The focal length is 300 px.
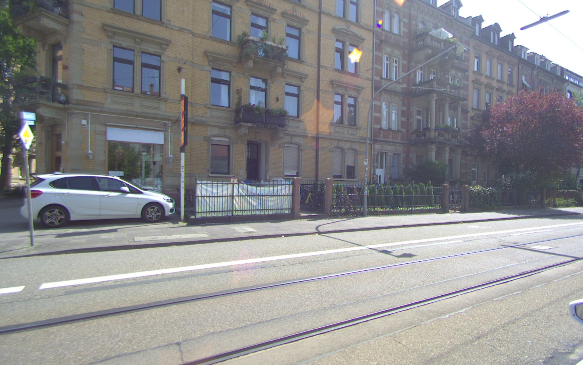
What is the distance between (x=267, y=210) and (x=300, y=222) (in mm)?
1666

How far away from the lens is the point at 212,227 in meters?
9.13

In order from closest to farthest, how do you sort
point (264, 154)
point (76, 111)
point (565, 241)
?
point (565, 241), point (76, 111), point (264, 154)

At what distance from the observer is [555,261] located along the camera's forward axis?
6107mm

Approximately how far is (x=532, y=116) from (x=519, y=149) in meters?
3.60

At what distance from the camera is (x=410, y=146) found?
2446 centimetres

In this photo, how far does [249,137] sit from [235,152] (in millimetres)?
1315

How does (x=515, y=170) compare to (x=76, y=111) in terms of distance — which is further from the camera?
(x=515, y=170)

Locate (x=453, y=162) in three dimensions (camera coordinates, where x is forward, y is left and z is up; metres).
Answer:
(24.89, -13.28, 1.80)

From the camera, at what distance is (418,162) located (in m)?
20.5

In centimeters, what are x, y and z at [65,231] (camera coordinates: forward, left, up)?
(799, 610, -120)

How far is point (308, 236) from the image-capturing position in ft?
27.9

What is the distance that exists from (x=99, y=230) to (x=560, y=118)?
2837 cm

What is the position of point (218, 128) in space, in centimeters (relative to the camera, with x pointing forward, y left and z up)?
(1661, 420, 302)

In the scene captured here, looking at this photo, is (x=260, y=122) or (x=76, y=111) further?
(x=260, y=122)

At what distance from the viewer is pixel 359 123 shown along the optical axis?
21.8 m

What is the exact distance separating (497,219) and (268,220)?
36.3 ft

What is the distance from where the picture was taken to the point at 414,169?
20.9 meters

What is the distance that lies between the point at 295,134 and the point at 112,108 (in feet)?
33.1

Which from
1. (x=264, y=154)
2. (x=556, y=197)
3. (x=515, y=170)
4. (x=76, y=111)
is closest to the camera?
(x=76, y=111)

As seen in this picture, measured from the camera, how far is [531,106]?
22282 mm

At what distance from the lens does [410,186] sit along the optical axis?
16.8 m

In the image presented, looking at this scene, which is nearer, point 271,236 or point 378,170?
point 271,236
